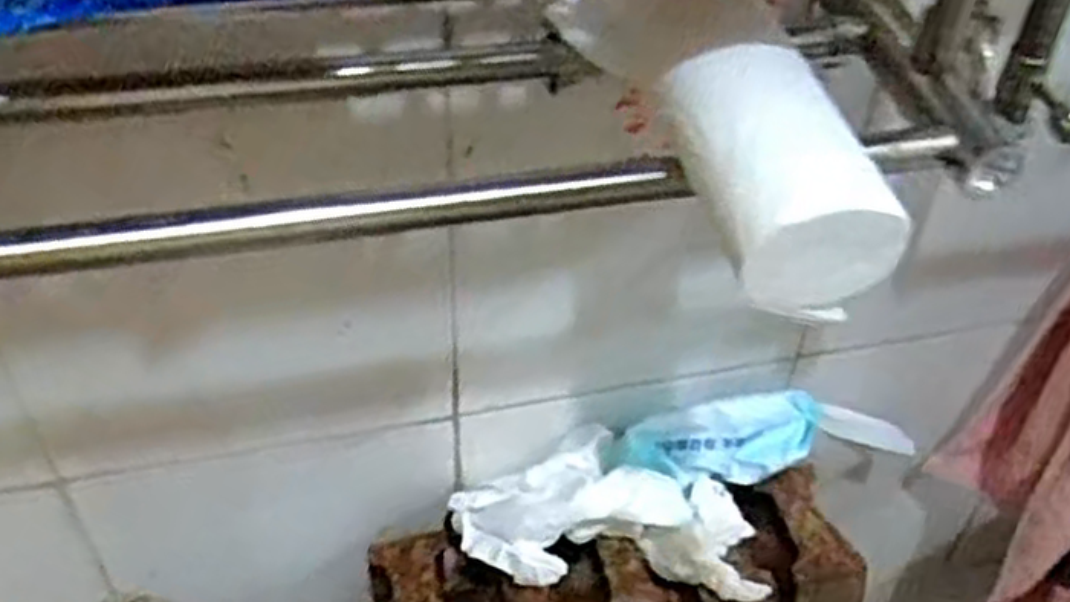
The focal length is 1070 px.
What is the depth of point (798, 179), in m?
0.298
